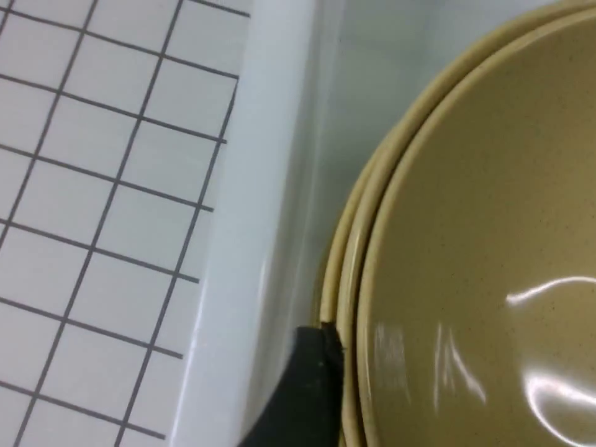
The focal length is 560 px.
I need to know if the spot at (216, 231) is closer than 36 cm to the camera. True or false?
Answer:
True.
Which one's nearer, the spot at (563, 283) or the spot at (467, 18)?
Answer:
The spot at (563, 283) sits closer.
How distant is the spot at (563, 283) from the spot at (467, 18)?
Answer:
Roughly 18.9 cm in a straight line.
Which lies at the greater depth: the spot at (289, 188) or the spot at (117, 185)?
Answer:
I'd go with the spot at (117, 185).
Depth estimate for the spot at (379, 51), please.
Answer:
Looks like 34.2 cm.
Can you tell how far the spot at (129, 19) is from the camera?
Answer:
Its depth is about 33.9 cm.
